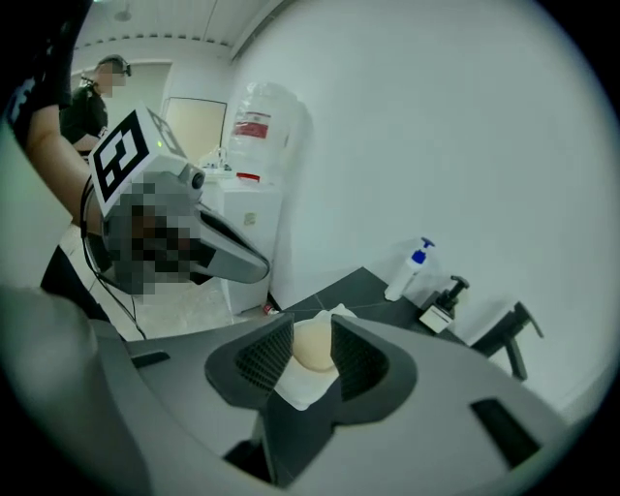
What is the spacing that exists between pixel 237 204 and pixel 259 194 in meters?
0.109

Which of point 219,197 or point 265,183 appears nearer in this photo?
point 219,197

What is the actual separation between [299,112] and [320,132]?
0.678 ft

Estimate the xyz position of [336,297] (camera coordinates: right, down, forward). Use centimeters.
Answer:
(5.8, 11.8, 31.1)

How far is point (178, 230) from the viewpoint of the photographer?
0.087m

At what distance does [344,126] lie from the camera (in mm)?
418

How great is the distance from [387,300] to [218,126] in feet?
8.803

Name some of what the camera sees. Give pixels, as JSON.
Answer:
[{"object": "white wrapper", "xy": [302, 386]}, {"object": "small black dispenser", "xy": [442, 308]}]

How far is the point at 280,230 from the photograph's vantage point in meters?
0.815

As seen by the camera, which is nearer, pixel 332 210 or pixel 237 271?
pixel 237 271

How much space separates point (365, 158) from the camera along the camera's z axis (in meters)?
0.394

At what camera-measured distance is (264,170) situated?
2.095 ft

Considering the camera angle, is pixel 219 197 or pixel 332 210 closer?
pixel 332 210

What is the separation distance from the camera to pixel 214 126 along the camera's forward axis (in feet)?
4.984

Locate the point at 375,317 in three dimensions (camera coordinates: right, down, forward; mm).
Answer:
(141, 158, 284)

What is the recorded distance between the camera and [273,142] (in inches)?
22.69

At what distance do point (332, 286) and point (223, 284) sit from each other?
99.0 cm

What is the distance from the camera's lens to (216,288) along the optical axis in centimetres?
112.9
